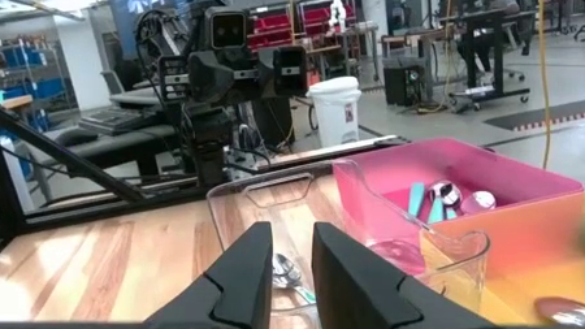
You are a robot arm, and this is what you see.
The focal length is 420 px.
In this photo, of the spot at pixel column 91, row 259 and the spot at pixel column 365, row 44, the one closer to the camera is the spot at pixel column 91, row 259.
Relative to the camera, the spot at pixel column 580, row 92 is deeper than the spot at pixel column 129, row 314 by 4.337 m.
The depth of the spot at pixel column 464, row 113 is 4.746 m.
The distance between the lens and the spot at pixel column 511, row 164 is 0.540 m.
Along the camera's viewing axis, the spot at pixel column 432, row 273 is 0.260 m out.
